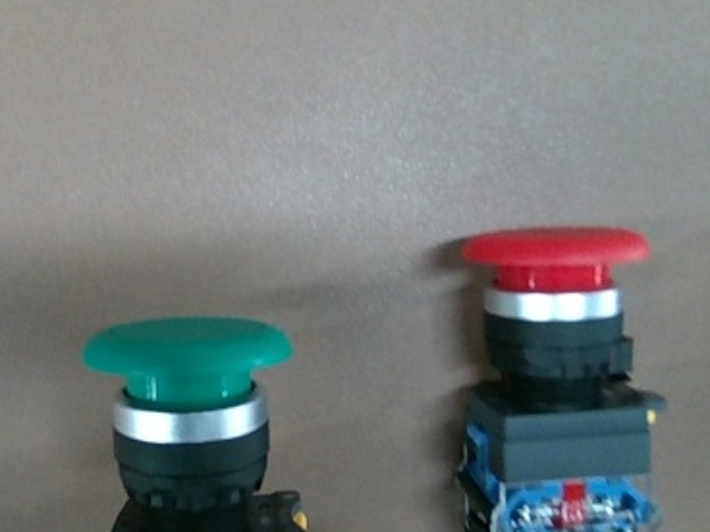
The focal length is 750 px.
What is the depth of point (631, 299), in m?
0.184
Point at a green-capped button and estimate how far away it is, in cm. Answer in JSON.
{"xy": [186, 365], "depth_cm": 12.8}
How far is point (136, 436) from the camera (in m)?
0.132
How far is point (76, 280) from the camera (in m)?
0.181
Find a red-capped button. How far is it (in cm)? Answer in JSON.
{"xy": [533, 259], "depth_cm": 15.3}
